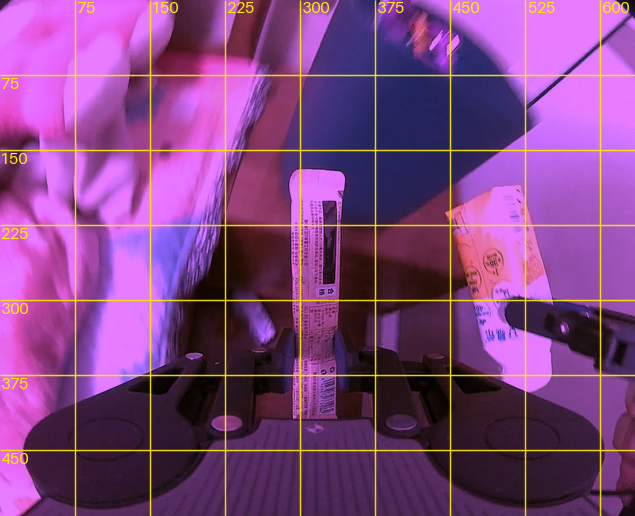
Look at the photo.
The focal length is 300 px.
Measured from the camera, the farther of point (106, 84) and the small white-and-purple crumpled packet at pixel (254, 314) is the small white-and-purple crumpled packet at pixel (254, 314).
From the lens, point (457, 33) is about 0.276m away.
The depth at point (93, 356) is 0.251m.
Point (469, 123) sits 0.222m from the camera.
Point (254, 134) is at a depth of 0.426m.
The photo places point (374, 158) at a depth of 0.292m.
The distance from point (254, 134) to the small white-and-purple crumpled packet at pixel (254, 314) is 0.468m.
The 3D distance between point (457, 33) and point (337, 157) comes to 0.262m.
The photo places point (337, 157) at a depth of 0.300m.
